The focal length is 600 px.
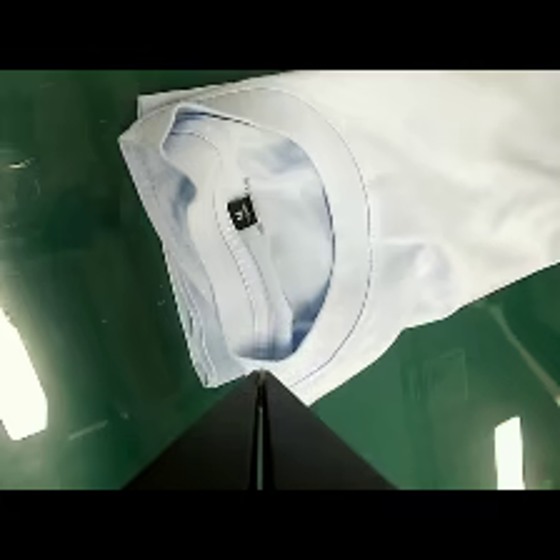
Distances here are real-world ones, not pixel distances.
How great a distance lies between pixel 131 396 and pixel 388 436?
7.95 inches

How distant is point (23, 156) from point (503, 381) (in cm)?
37.7

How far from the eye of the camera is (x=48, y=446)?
1.097 ft

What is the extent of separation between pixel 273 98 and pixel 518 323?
0.269m

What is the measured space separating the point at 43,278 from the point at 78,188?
5.0 centimetres

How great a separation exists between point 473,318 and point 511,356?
0.179 ft

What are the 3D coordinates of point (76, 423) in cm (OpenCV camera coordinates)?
(-10.4, 7.5, 33.7)

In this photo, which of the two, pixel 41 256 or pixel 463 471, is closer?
pixel 41 256

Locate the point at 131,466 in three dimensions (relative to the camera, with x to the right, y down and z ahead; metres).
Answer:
(-0.077, 0.105, 0.358)

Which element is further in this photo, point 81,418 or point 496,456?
point 496,456

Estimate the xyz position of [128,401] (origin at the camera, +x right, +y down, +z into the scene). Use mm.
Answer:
(-76, 64, 345)

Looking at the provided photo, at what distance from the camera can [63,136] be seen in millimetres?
293

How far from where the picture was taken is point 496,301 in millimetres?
439

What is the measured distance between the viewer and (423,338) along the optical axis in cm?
42.6

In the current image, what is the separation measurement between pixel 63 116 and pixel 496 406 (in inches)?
14.93

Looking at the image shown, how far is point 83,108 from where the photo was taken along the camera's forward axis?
0.293 metres

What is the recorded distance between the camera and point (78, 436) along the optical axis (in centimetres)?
34.0

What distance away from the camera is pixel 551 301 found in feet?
1.508

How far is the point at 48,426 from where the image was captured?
0.331 m

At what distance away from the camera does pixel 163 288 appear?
0.335 metres

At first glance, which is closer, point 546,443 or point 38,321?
point 38,321
